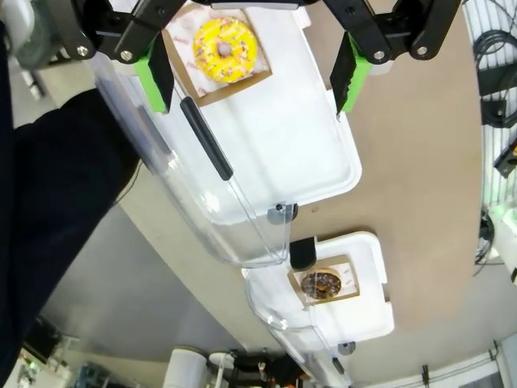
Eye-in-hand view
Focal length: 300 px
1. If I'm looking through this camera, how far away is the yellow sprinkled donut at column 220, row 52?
~38cm
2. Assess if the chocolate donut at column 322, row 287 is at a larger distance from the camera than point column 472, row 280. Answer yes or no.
No
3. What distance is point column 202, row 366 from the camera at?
~289cm
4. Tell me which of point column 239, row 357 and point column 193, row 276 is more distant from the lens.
Point column 239, row 357
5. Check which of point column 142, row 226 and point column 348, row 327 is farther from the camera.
Point column 142, row 226
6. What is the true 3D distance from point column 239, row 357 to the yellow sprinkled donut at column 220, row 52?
~310cm
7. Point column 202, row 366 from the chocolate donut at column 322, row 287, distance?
~294cm
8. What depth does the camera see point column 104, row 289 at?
~247cm
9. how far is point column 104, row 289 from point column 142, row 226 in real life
~112cm
